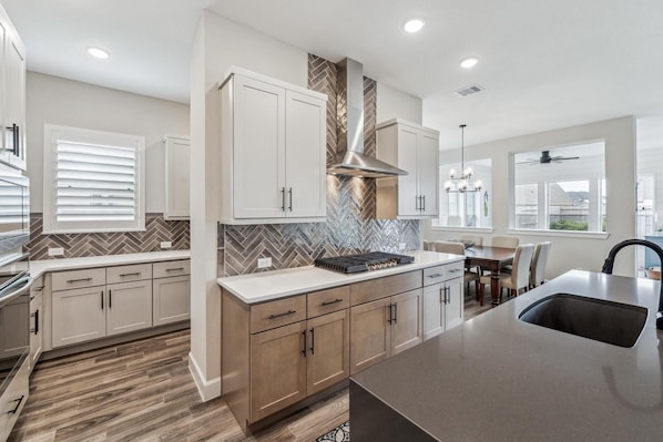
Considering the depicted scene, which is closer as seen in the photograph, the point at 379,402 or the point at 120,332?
the point at 379,402

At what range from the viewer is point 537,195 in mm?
7368

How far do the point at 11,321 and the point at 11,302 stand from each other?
117 millimetres

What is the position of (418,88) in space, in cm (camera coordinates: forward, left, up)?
(370, -109, 166)

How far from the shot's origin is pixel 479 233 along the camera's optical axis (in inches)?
268

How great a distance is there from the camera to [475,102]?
4268 millimetres

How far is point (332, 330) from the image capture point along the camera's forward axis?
2180 mm

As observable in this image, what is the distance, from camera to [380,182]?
3396 millimetres

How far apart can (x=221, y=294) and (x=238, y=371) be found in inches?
23.6

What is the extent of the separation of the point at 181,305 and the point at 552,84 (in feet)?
17.1

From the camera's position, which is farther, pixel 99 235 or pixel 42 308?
pixel 99 235

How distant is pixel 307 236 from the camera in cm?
285

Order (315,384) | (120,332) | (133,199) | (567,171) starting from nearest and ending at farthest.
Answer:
1. (315,384)
2. (120,332)
3. (133,199)
4. (567,171)

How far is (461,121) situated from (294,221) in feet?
13.5

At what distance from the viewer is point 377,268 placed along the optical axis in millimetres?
2607

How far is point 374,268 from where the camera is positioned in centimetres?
259

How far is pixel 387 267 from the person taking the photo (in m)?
2.68

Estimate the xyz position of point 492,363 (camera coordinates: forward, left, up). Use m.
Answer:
(0.94, -0.51, -0.45)

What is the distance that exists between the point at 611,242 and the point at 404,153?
14.4 ft

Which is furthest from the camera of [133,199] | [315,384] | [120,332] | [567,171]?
[567,171]

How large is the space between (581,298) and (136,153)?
455 centimetres

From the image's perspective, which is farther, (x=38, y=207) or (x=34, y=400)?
(x=38, y=207)

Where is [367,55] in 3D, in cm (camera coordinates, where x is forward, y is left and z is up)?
(297, -36, 165)
